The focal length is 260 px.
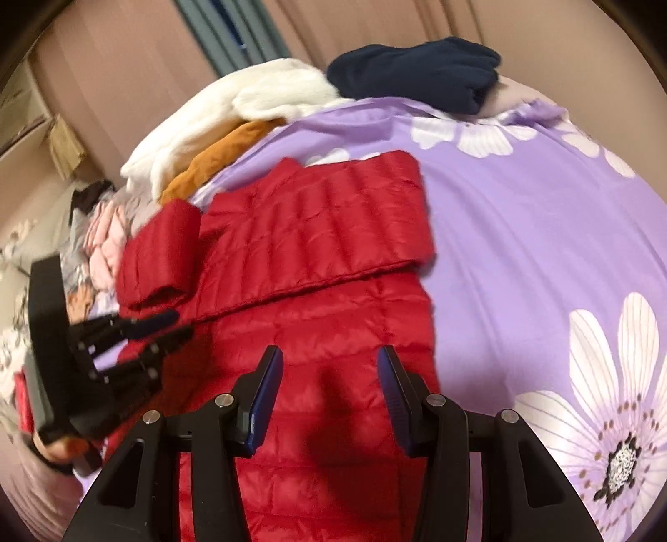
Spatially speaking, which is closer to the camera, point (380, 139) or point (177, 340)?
point (177, 340)

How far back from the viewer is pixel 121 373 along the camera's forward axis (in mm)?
135

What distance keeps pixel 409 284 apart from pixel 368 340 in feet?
0.17

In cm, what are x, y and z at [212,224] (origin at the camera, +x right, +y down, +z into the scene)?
(-19.5, -10.1, 37.8)

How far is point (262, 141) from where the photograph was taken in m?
0.41

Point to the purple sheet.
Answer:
(521, 250)

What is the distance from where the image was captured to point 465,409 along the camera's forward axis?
0.420 feet

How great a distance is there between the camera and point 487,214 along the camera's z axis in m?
0.21

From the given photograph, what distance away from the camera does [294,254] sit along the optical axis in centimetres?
22.6

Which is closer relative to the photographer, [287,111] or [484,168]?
[484,168]

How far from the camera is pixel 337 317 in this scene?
179mm

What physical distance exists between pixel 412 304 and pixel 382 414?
0.244ft

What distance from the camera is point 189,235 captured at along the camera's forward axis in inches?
11.45

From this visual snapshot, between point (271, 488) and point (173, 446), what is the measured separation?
0.09 meters

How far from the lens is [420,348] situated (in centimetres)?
15.3

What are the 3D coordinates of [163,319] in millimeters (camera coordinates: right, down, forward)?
(-173, 32, 221)

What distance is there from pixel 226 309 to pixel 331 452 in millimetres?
158

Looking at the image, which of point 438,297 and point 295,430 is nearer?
point 295,430
